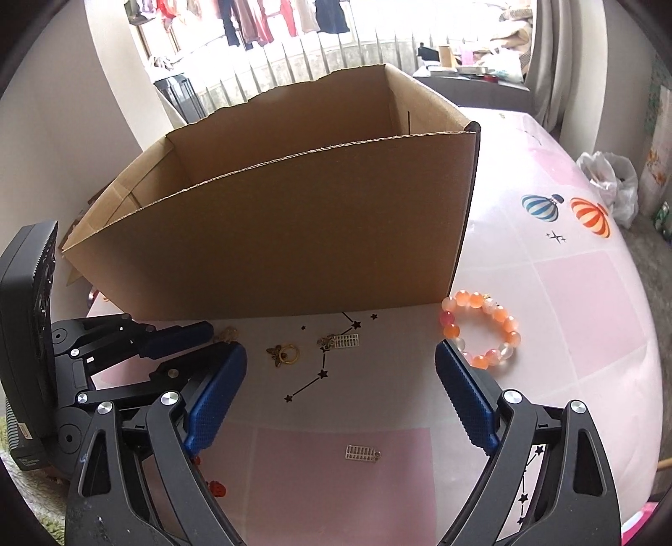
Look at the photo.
[request] Based on this photo, what's the distance between the spot at pixel (451, 474) and the spot at pixel (409, 405) in cm?
[reply] 5
[request] Estimate the camera's range to the spot at pixel (416, 369). (Unit: cm)
[reply] 13
[request] What distance is there between the spot at pixel (416, 369) and the spot at pixel (208, 267) in cm?
[reply] 13
[request] Depth of the spot at pixel (409, 405) from the viewer in cm?
[reply] 12
[request] What is the distance between the spot at pixel (309, 236) and the spot at pixel (416, 479), measured point to point in cm?
[reply] 13
[request] How far from the camera would you say the spot at pixel (395, 452) is in cm?
[reply] 11
